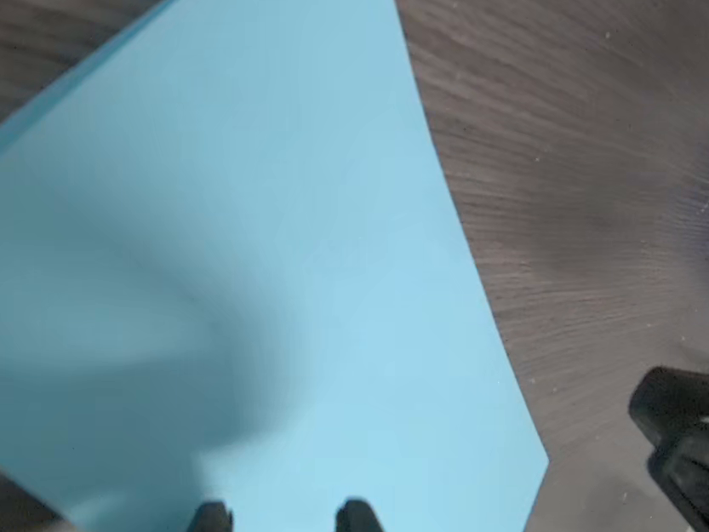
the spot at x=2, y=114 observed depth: 6.5 centimetres.
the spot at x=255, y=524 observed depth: 12.3 centimetres.
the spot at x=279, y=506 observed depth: 12.7 centimetres.
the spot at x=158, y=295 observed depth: 8.9 centimetres.
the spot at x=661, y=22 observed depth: 21.4 centimetres.
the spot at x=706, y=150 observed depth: 30.2 centimetres.
